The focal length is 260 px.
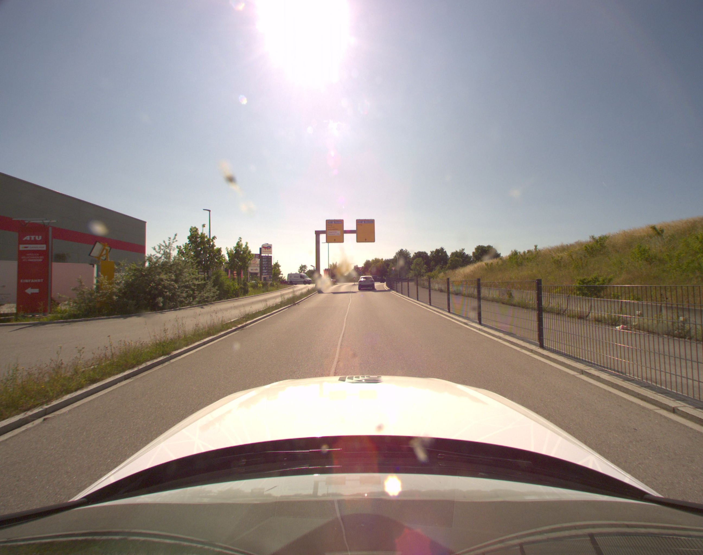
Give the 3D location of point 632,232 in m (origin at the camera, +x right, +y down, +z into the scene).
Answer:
(19.63, -3.02, 18.70)

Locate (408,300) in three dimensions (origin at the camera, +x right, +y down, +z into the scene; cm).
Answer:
(313, 148, 1596)

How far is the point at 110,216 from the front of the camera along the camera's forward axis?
92.7ft

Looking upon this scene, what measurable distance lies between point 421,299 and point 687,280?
10.9 metres

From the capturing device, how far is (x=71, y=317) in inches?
398

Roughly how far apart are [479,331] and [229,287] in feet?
59.0

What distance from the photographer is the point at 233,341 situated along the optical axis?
22.2 feet

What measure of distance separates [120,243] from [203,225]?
18803mm

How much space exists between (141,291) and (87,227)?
71.5 feet

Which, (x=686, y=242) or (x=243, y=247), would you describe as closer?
(x=686, y=242)

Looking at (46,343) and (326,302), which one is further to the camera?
(326,302)

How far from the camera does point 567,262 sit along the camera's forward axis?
62.7 ft

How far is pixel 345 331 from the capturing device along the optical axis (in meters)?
7.46

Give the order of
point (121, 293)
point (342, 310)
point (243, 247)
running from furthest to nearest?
point (243, 247)
point (121, 293)
point (342, 310)

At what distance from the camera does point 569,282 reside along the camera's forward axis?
50.3ft

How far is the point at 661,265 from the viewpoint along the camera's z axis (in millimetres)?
12540

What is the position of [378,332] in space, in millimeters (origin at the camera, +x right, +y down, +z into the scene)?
(600, 1532, 7171)

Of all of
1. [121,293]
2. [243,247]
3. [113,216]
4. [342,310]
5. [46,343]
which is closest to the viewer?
[46,343]

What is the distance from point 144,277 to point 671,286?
23.0m

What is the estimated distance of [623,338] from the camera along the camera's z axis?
6546 millimetres

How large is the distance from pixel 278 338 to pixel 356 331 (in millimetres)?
2152

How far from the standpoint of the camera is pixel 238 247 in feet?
84.2

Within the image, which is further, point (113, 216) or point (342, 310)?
point (113, 216)
